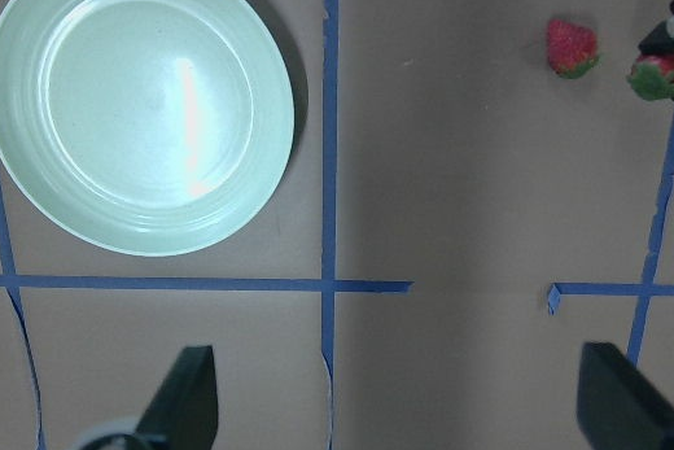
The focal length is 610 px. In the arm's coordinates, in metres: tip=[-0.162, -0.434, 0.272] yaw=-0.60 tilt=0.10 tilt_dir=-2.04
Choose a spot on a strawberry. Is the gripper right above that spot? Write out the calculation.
Strawberry: at (570, 44)
Where the gripper would land: (372, 148)
Gap right in the picture ≈ 0.124 m
Gap up in the picture ≈ 0.069 m
Picture right, in the arm's axes = (cos(yaw), sin(yaw)) = (cos(-0.60), sin(-0.60)) = (0.825, -0.565)
Picture up, in the arm's axes = (-sin(yaw), cos(yaw)) = (0.565, 0.825)
Move = gap right × picture right + gap up × picture up = 0.124 × (0.825, -0.565) + 0.069 × (0.565, 0.825) = (0.141, -0.013) m
New position = tip + move = (-0.162, -0.434) + (0.141, -0.013) = (-0.021, -0.447) m
Length of the move = √(0.141² + (-0.013)²) = 0.142 m
Lined up (within 0.02 m)? 0.142 ≥ 0.02, so no
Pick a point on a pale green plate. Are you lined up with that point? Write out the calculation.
Pale green plate: at (139, 97)
Where the gripper would land: (372, 148)
Gap right in the picture ≈ -0.155 m
Gap up in the picture ≈ 0.039 m
Picture right, in the arm's axes = (cos(yaw), sin(yaw)) = (cos(-0.60), sin(-0.60)) = (0.825, -0.565)
Picture up, in the arm's axes = (-sin(yaw), cos(yaw)) = (0.565, 0.825)
Move = gap right × picture right + gap up × picture up = -0.155 × (0.825, -0.565) + 0.039 × (0.565, 0.825) = (-0.106, 0.120) m
New position = tip + move = (-0.162, -0.434) + (-0.106, 0.120) = (-0.268, -0.314) m
Length of the move = √((-0.106)² + 0.120²) = 0.160 m
Lined up (within 0.02 m)? 0.160 ≥ 0.02, so no
